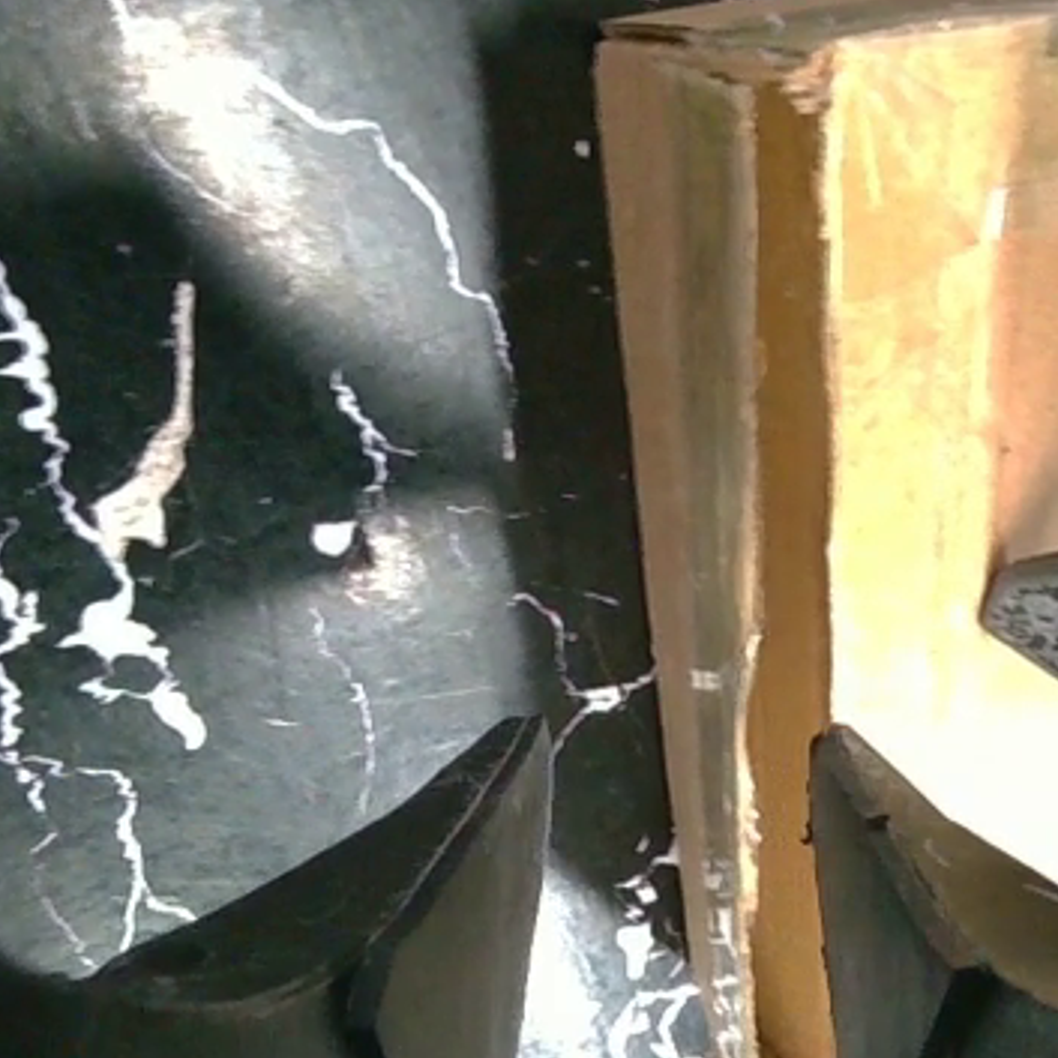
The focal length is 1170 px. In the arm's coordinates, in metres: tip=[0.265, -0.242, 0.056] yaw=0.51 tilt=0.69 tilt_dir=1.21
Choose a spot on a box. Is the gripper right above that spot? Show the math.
Box: pixel (969, 235)
Spot straight below the gripper: (520, 604)
Gap right in the image ≈ 0.036 m
Gap up in the image ≈ 0.061 m
Image right, in the arm's axes = (cos(yaw), sin(yaw)) = (cos(0.51), sin(0.51)) = (0.873, 0.488)
Image up, in the arm's axes = (-sin(yaw), cos(yaw)) = (-0.488, 0.873)
Move = gap right × image right + gap up × image up = 0.036 × (0.873, 0.488) + 0.061 × (-0.488, 0.873) = (0.002, 0.071) m
New position = tip + move = (0.265, -0.242) + (0.002, 0.071) = (0.267, -0.171) m
Length of the move = √(0.002² + 0.071²) = 0.071 m
Lined up (within 0.02 m)? 0.071 ≥ 0.02, so no
